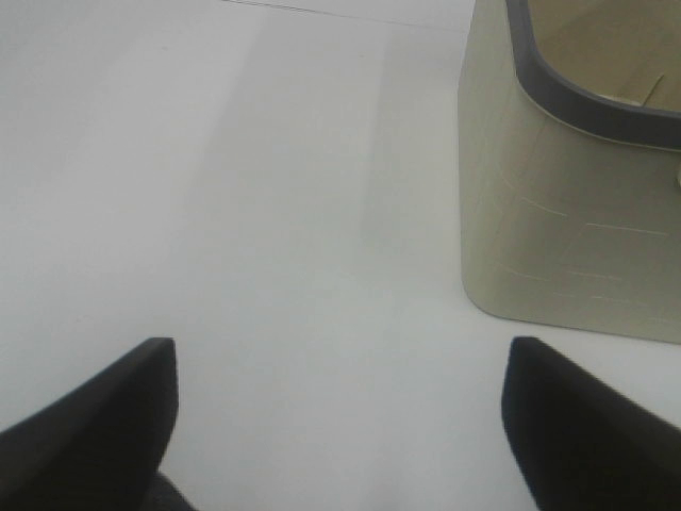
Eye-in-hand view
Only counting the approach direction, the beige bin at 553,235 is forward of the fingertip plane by 198 millimetres.
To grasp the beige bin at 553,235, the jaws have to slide right.
